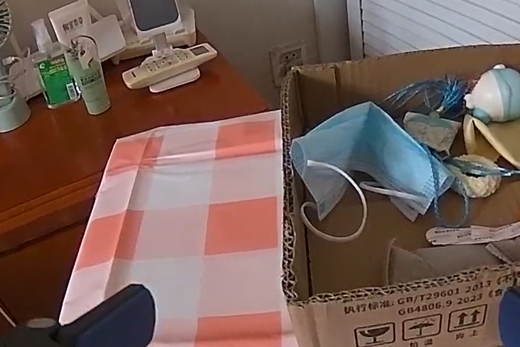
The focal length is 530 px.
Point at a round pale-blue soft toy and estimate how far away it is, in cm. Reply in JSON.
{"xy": [501, 94], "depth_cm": 41.8}
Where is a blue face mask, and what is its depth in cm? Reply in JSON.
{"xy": [369, 157], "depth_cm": 38.3}
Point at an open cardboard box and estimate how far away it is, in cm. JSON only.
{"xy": [483, 320], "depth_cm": 26.2}
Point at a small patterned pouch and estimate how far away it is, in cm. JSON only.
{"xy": [433, 133], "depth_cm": 39.6}
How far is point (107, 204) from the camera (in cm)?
43.2
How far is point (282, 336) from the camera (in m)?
0.315
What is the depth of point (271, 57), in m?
1.094
